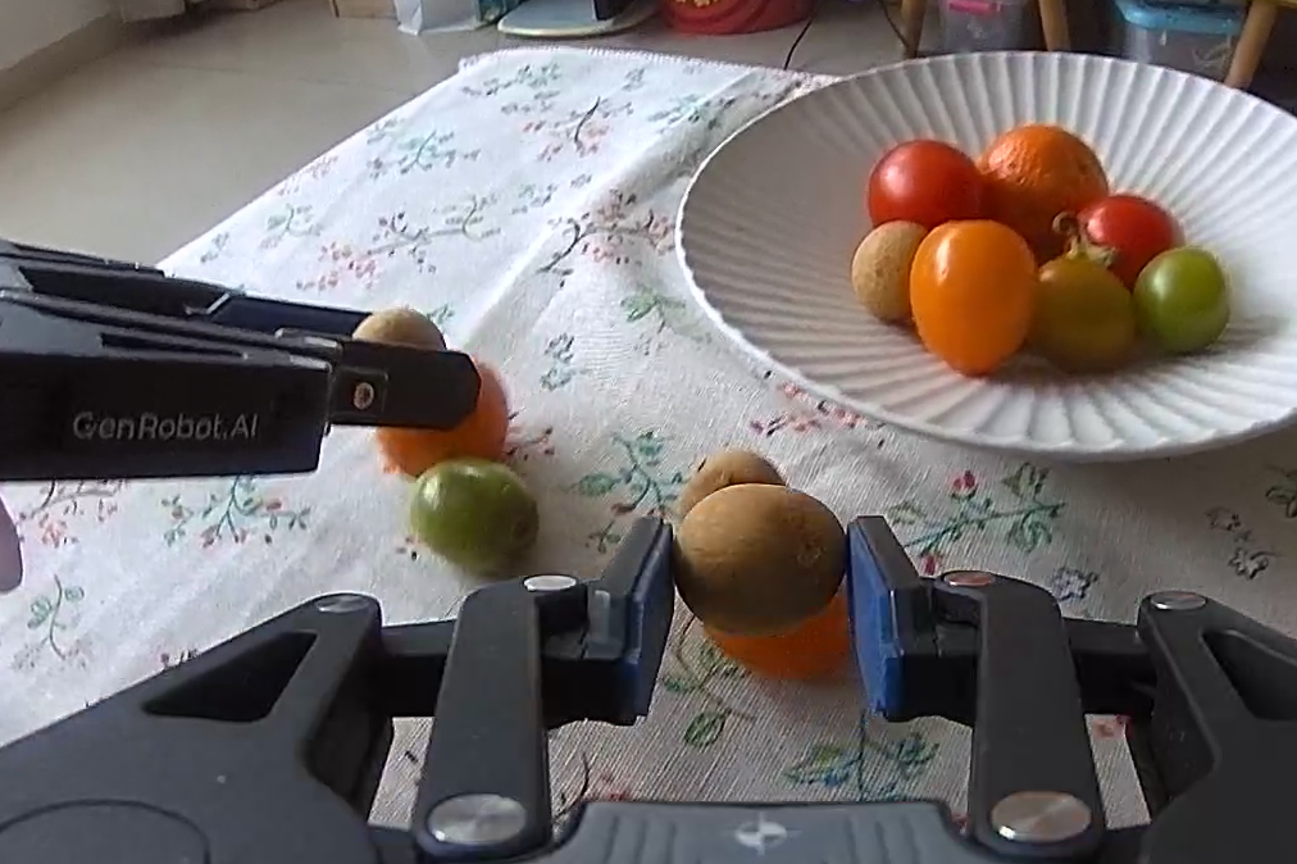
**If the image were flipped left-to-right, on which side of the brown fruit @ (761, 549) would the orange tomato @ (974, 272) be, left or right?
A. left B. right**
A. left

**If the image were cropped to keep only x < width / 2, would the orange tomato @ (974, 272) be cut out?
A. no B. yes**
B. yes

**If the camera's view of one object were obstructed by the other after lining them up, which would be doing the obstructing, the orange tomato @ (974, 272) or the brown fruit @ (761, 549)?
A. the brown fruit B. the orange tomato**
A. the brown fruit

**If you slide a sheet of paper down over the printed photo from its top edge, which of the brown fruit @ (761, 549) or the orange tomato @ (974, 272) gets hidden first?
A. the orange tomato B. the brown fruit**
A. the orange tomato

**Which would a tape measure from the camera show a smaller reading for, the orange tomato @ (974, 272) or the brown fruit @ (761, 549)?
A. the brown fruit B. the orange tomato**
A. the brown fruit

